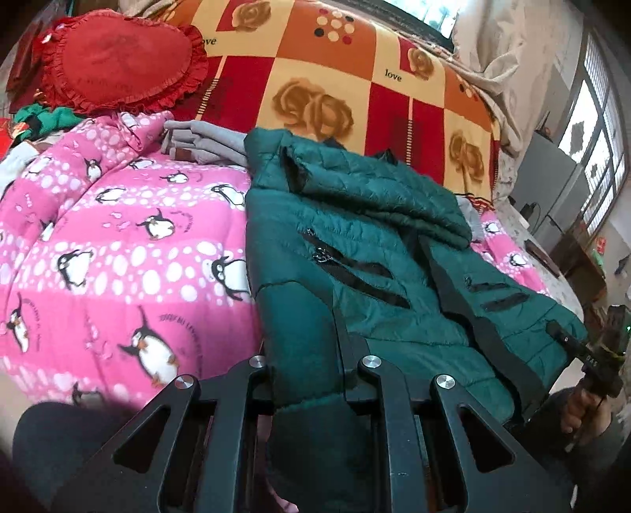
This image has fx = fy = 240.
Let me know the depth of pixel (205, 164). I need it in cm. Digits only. 41
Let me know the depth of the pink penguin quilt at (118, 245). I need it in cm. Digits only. 19
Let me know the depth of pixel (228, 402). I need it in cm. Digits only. 6
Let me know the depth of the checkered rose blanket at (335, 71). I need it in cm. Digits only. 48
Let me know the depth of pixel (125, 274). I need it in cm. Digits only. 17
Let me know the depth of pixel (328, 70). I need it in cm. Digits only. 48
